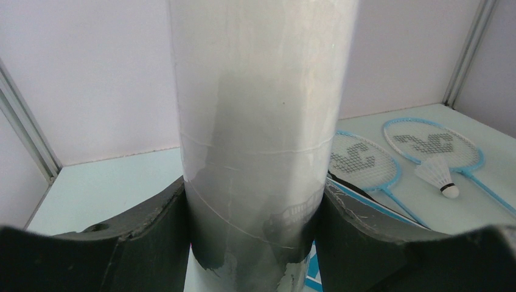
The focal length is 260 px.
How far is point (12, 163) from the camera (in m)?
0.523
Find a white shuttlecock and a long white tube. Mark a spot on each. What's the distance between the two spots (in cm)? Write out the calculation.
White shuttlecock: pixel (432, 170), depth ≈ 50.7 cm
Long white tube: pixel (262, 50), depth ≈ 6.7 cm
Offset across the image ≈ 34.5 cm
Depth offset = 50.7 - 6.7 = 44.0 cm
Distance = √(offset across the image² + depth offset²) = √(34.5² + 44.0²) = 55.9 cm
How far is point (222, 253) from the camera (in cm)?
10.3
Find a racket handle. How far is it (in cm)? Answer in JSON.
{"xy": [386, 191], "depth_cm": 50.7}
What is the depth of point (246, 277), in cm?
10.6
